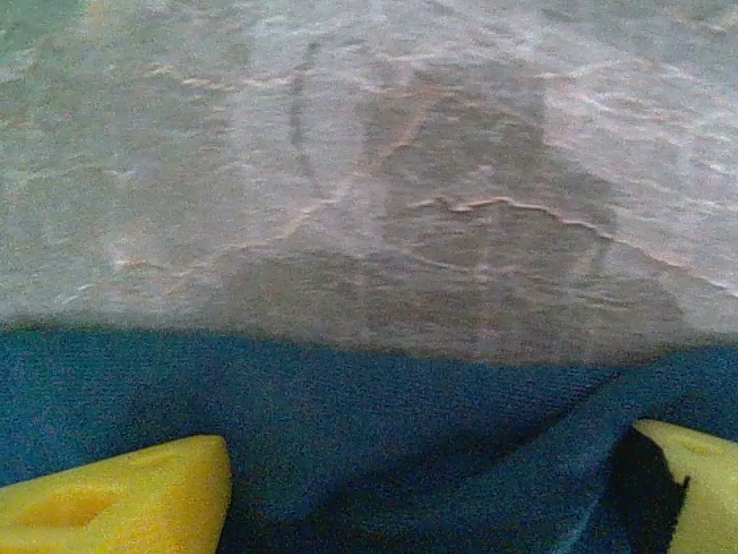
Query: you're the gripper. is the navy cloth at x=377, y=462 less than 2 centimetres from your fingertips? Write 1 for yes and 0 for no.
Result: 1
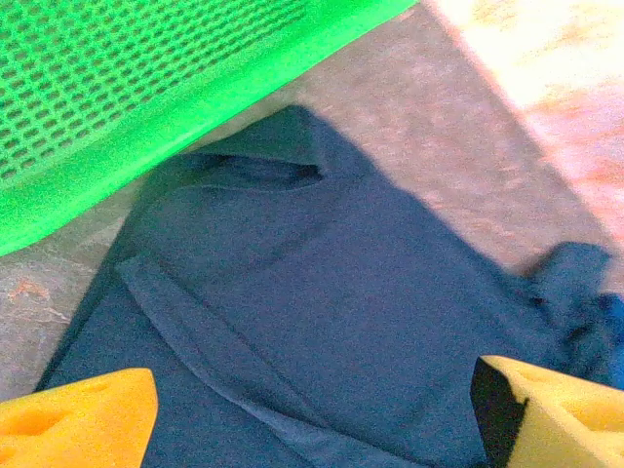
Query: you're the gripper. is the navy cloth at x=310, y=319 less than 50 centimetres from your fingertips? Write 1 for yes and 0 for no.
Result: 1
